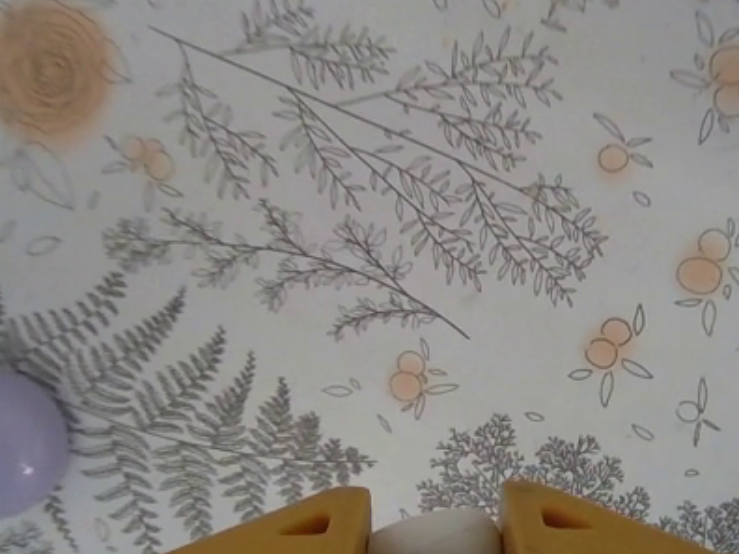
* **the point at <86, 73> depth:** 0.242 m
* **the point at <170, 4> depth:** 0.233 m
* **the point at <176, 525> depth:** 0.257 m
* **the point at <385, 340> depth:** 0.233 m
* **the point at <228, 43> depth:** 0.231 m
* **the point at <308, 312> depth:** 0.237 m
